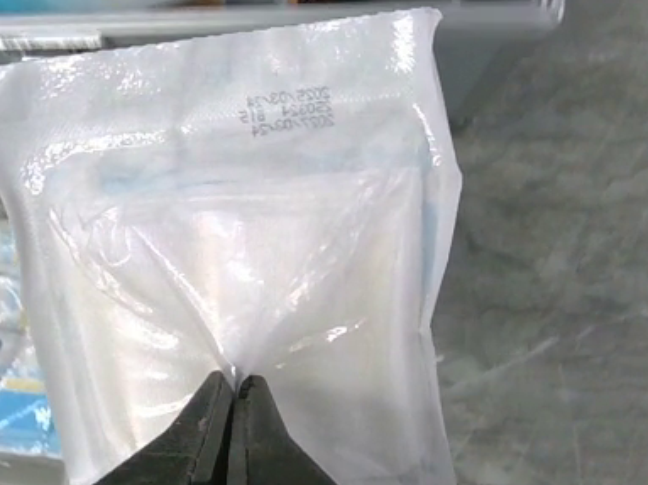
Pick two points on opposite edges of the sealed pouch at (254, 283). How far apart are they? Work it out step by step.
Actual size ~ 8.7 cm
Opposite edges: (27, 313), (446, 258)
Size in pixels = sqrt((446 - 27)**2 + (313 - 258)**2) = 423 px
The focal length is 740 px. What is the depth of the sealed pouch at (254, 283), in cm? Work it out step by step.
Distance = focal length * actual size / size in pixels = 740 * 8.7 / 423 = 15.2 cm
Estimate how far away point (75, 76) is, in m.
0.142
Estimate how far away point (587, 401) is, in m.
0.287
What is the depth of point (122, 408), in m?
0.152
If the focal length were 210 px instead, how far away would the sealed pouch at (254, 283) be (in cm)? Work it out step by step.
Distance = focal length * actual size / size in pixels = 210 * 8.7 / 423 = 4.3 cm
